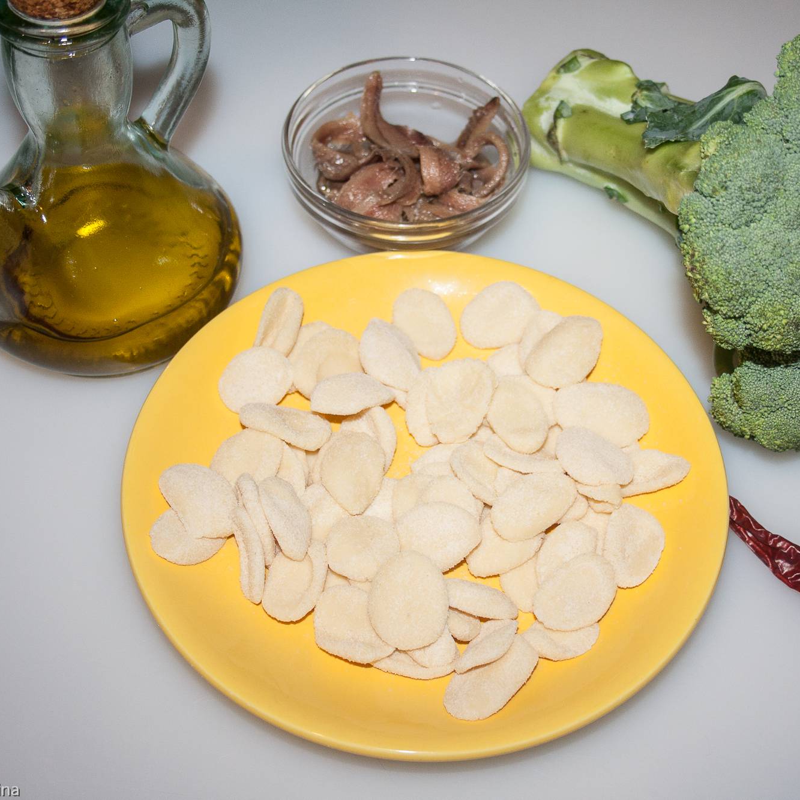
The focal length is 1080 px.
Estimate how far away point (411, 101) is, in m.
0.444
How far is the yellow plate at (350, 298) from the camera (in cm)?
33.8
